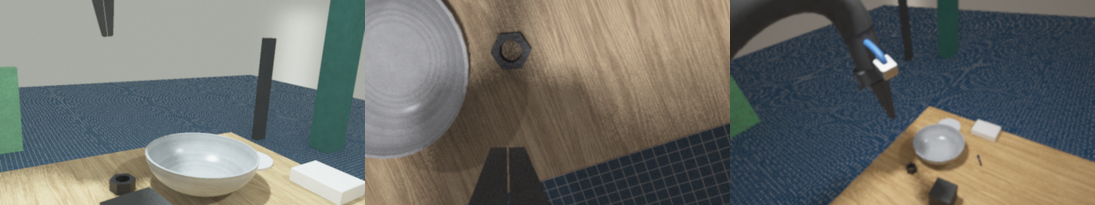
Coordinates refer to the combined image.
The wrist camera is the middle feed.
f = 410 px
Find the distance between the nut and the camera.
0.370 meters
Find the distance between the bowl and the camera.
0.402 meters
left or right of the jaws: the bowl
left
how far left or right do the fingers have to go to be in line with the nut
0.002 meters left
